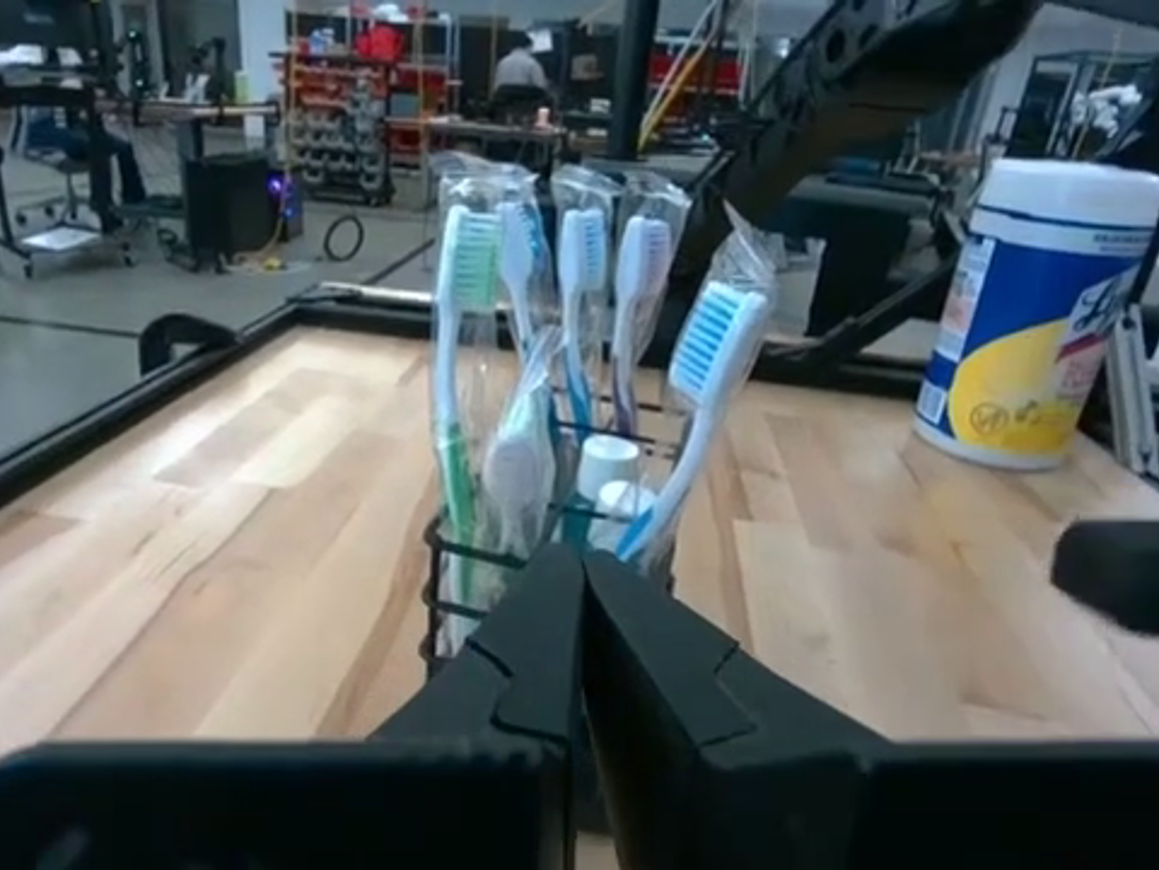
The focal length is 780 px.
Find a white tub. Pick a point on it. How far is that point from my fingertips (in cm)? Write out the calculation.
Where the fingertips would meet: pixel (579, 579), depth ≈ 11.0 cm
White tub: pixel (1044, 305), depth ≈ 52.8 cm
Forward = object depth − fingertip depth = 52.8 − 11.0 = 41.8 cm
Right of the fingertips ≈ 35.6 cm
Down from the fingertips ≈ -11.2 cm
Distance = √(forward² + right² + down²) = √(41.8² + 35.6² + (-11.2)²) = 56.0 cm
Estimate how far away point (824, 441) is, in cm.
60.0
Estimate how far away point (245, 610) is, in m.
0.374
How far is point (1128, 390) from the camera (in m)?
0.607
